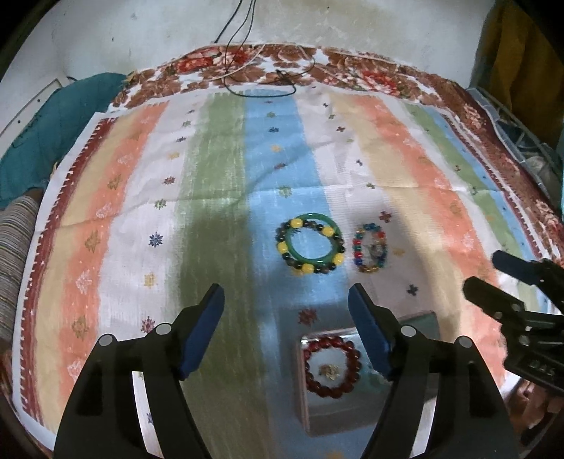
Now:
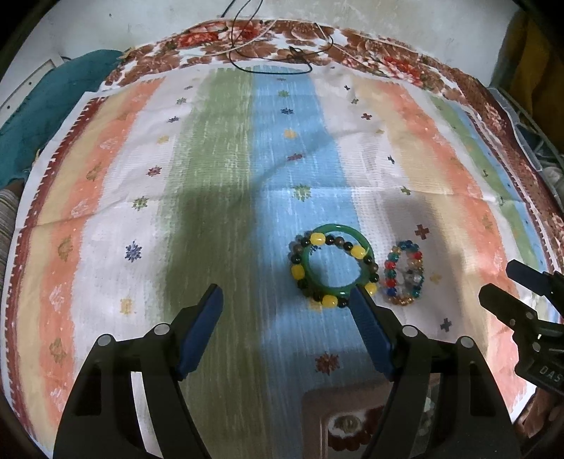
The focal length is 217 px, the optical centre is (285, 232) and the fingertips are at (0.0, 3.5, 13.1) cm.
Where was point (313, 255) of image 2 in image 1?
[294, 236]
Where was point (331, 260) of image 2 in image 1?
[309, 239]
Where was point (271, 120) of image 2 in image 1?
[260, 138]
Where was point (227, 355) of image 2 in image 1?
[229, 307]
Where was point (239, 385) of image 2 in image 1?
[238, 333]
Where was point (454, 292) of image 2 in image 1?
[419, 264]
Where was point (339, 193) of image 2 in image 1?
[314, 191]
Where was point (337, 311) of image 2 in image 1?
[314, 276]
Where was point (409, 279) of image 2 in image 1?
[373, 252]
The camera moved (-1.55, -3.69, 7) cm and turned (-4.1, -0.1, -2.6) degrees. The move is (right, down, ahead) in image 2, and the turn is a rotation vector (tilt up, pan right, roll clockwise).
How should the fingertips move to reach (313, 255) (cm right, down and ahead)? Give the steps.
Match in image 1: (294, 236)
Lens distortion: small
Corrected for the turn = (294, 236) rotated by (4.1, 0.1, 2.6) degrees = (295, 221)
Shift in y = 221 - 255 = -34 px
Pixels from centre = 221 - 232 = -11 px
Depth = (focal length · move down - pixels from centre · move ahead) / shift = (217 · (-3.69) - (-11) · 7) / (-34) = (-800.73 - (-77)) / (-34) = -723.73 / (-34) = 21.3 cm
Right of the camera = (x - centre x) · depth / focal length = (313 - 285) · 21.3 / 217 = 2.7 cm
Down from the camera = (y - centre y) · depth / focal length = (255 - 232) · 21.3 / 217 = 2.3 cm
Offset = (right, down, depth) - fingertips = (2.7, 2.3, 21.3) - (0.0, 3.5, 13.1) = (2.7, -1.2, 8.2) cm
Between the fingers? no
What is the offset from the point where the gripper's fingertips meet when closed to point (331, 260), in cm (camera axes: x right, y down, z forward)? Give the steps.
Match in image 1: (309, 239)
Lens distortion: small
Corrected for the turn = (309, 239) rotated by (4.1, 0.1, 2.6) degrees = (309, 225)
Shift in y = 225 - 260 = -35 px
Pixels from centre = 225 - 232 = -7 px
Depth = (focal length · move down - pixels from centre · move ahead) / shift = (217 · (-3.69) - (-7) · 7) / (-35) = (-800.73 - (-49)) / (-35) = -751.73 / (-35) = 21.5 cm
Right of the camera = (x - centre x) · depth / focal length = (331 - 285) · 21.5 / 217 = 4.6 cm
Down from the camera = (y - centre y) · depth / focal length = (260 - 232) · 21.5 / 217 = 2.8 cm
Offset = (right, down, depth) - fingertips = (4.6, 2.8, 21.5) - (0.0, 3.5, 13.1) = (4.6, -0.7, 8.4) cm
Between the fingers? no
